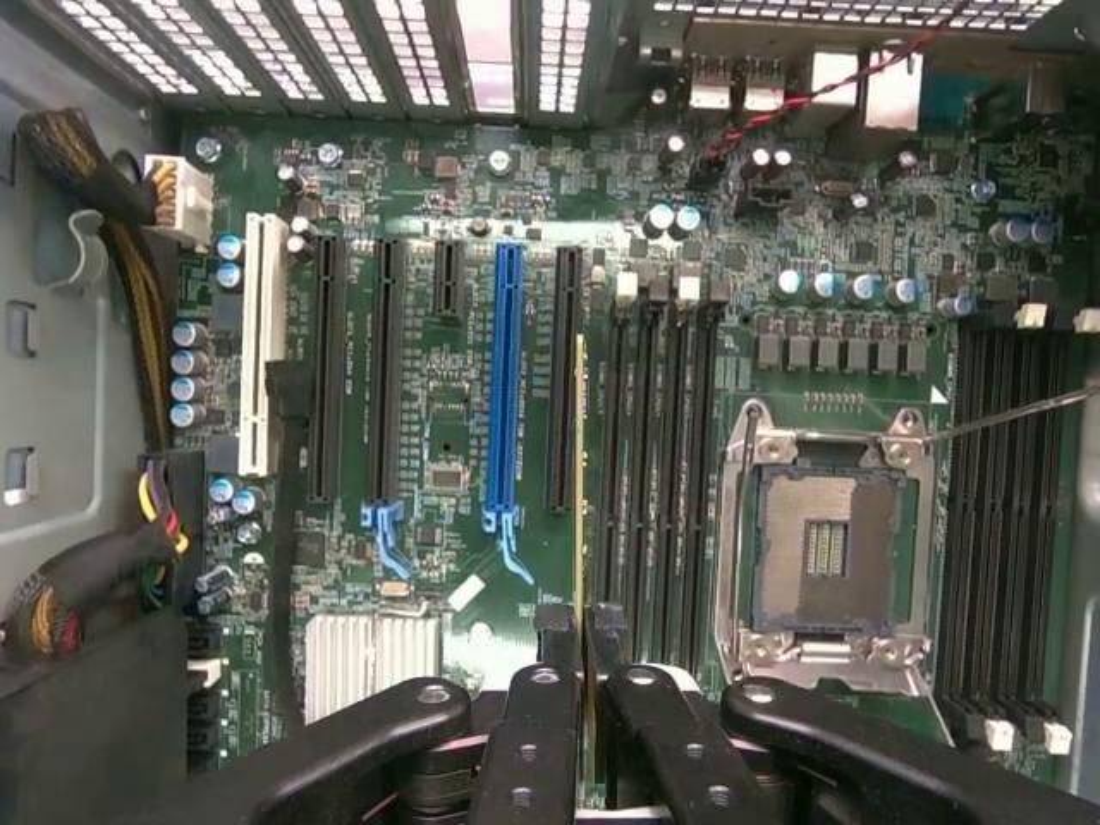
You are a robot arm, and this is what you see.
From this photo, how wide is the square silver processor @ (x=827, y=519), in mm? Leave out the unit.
49
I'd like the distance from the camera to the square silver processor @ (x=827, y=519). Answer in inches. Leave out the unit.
9.4
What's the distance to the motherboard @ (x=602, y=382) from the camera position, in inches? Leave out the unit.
9.3
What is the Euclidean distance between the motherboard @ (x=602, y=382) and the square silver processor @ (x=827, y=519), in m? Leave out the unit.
0.094
